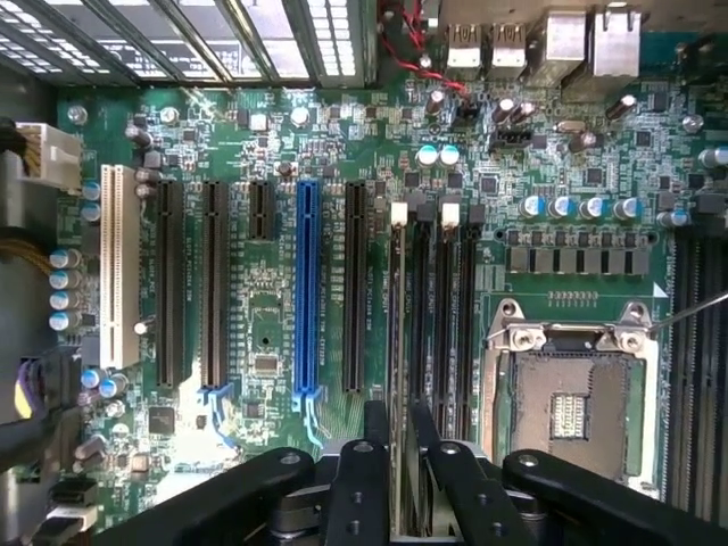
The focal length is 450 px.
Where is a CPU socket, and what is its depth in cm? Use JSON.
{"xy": [568, 397], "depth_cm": 19.6}
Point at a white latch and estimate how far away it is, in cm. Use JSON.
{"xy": [398, 212], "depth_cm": 18.0}
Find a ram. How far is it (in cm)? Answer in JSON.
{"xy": [396, 324], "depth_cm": 19.7}
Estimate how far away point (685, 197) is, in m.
0.194
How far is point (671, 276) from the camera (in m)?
0.194
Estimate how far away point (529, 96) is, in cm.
19.4
